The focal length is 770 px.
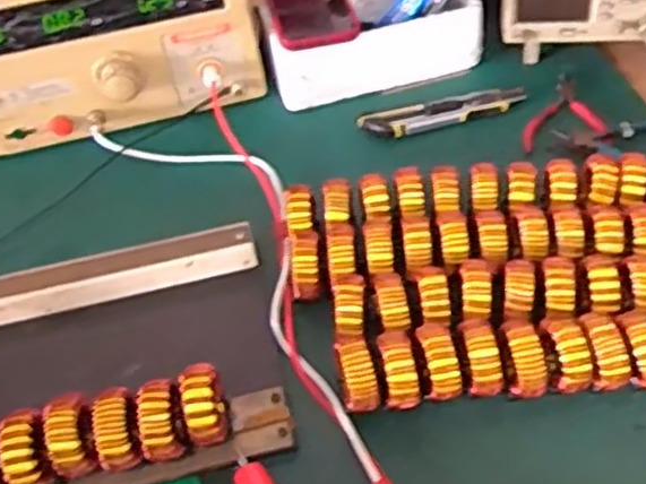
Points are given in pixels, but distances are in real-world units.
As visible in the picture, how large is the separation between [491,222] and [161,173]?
318mm

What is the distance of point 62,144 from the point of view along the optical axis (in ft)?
2.520

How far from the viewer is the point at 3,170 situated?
0.757 m

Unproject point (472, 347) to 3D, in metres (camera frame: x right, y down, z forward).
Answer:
(0.099, 0.070, 0.503)

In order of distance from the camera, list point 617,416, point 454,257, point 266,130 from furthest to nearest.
point 266,130
point 454,257
point 617,416

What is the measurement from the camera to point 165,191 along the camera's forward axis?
2.358ft

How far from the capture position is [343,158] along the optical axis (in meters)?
0.733

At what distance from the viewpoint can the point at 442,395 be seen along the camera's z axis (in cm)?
50.6

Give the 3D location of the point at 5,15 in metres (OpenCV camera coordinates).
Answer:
(-0.269, -0.192, 0.670)

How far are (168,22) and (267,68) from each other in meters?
0.107

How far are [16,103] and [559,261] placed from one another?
51.0 centimetres

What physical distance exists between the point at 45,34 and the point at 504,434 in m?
0.516

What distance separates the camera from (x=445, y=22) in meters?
0.759

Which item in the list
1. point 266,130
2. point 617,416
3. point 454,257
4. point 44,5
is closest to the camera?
point 617,416

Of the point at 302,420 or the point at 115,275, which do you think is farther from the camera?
the point at 115,275

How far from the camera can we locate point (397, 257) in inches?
22.55

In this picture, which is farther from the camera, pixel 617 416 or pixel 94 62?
pixel 94 62

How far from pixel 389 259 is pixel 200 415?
184mm

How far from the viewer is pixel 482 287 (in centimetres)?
53.3

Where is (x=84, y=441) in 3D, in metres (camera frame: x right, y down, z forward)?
(-0.148, 0.124, 0.480)

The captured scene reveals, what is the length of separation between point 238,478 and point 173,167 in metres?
0.338

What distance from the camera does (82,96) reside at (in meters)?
0.730

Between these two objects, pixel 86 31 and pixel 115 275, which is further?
pixel 86 31
